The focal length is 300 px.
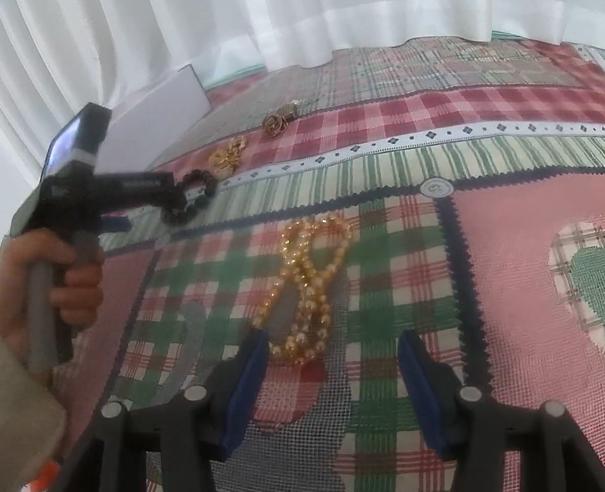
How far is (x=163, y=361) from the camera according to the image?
18.2 cm

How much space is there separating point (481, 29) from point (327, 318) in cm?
51.2

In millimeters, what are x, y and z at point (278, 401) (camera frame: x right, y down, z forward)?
(-14, 80, 140)

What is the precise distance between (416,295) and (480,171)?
112 millimetres

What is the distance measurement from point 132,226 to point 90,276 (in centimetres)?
14.0

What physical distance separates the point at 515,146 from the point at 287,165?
0.20 meters

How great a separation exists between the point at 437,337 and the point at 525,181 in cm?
13.3

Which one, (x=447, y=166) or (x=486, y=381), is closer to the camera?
(x=486, y=381)

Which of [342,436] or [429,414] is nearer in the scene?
[429,414]

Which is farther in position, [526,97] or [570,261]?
[526,97]

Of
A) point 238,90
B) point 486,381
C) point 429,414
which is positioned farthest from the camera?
point 238,90

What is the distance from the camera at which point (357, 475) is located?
10.3 centimetres

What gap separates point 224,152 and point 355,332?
10.58 inches

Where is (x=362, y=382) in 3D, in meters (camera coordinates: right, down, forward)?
(0.028, 0.066, 0.133)

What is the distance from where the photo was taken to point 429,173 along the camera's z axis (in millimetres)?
201

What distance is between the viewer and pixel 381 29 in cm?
40.3

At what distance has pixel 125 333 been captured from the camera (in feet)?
0.70

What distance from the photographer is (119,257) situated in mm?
292

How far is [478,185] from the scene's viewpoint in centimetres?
17.8

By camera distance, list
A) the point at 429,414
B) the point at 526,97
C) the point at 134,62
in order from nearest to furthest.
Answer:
the point at 429,414 < the point at 526,97 < the point at 134,62

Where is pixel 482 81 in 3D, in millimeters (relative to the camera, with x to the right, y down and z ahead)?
(208, -200, 269)

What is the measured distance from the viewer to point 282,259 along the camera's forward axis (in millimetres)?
201

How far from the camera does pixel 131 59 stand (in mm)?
540
